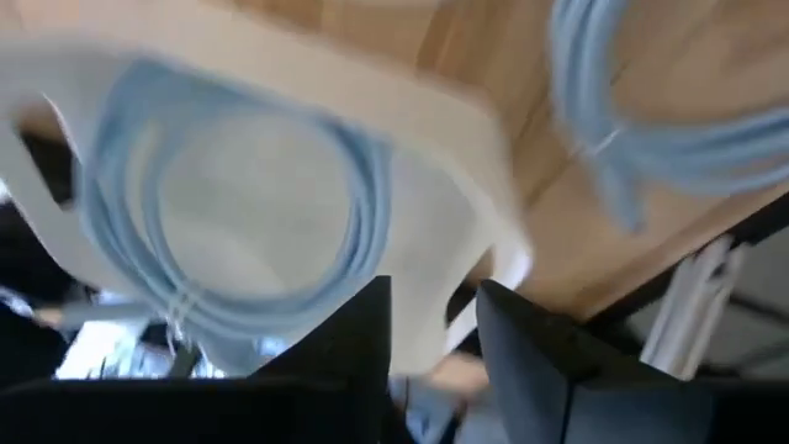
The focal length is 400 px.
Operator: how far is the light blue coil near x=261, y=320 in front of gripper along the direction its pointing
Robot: 0.091 meters along the approach axis.
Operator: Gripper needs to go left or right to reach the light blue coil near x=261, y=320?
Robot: Confirmed: left.
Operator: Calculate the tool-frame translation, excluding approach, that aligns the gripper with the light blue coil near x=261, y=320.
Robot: Move 0.085 meters to the left and 0.068 meters down.
